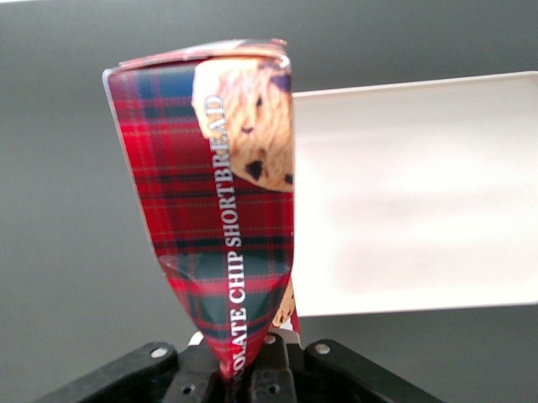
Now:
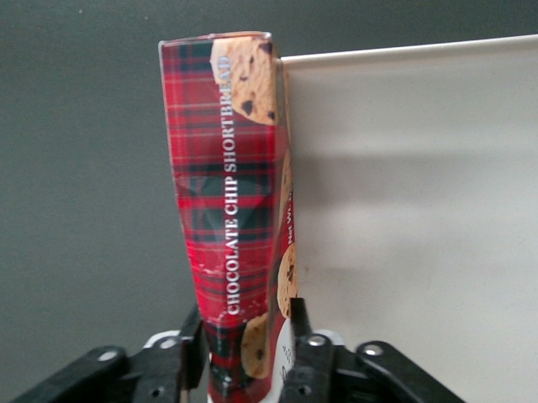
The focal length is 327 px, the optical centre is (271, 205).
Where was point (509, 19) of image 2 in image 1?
[375, 74]
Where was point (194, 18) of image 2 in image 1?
hidden
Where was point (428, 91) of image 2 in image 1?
[340, 107]
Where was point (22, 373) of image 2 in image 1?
[125, 266]
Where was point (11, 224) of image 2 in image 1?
[125, 180]
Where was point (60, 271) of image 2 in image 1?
hidden
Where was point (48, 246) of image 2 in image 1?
hidden
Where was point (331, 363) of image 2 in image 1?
on the gripper
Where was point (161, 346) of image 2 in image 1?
on the gripper
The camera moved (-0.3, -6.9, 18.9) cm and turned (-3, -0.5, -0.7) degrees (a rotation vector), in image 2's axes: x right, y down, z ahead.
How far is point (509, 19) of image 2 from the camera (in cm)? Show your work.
Match in image 1: (375, 74)
Lens distortion: small
With the camera's turn undone = (375, 74) rotated by (3, 0.5, 0.7) degrees = (382, 55)
Shift in x = 382 - 509 = -127 px
Pixels from centre = 382 - 271 = 111 px
Depth = (focal length · move right - pixels from centre · move ahead) / shift = (327 · (-0.3) - 111 · 18.9) / (-127) = (-98.1 - 2097.9) / (-127) = -2196 / (-127) = 17.3 cm
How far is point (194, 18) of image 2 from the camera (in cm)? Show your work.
Match in image 1: hidden, so can't triangulate
Depth ≈ 18.6 cm
